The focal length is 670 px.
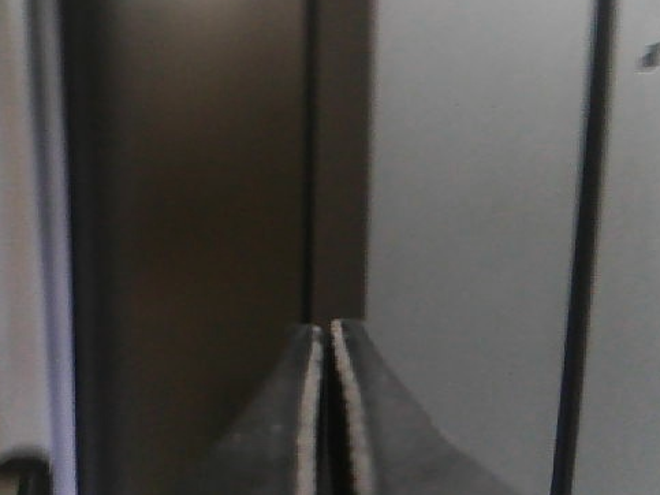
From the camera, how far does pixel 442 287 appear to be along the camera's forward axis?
2.374 ft

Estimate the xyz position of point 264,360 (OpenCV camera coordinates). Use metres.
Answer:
(-0.081, 0.139, 0.842)

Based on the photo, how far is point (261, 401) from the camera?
88 mm

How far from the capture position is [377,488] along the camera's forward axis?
0.07m

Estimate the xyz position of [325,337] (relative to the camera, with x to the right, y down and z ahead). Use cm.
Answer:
(-0.1, 1.5, 11.4)

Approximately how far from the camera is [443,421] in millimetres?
911

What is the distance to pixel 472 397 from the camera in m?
0.90

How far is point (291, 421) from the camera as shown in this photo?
8.5cm

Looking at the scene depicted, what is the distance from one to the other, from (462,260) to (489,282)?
69 millimetres

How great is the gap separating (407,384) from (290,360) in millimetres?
728

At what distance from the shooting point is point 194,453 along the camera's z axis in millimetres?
1043

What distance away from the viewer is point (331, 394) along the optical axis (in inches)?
3.92

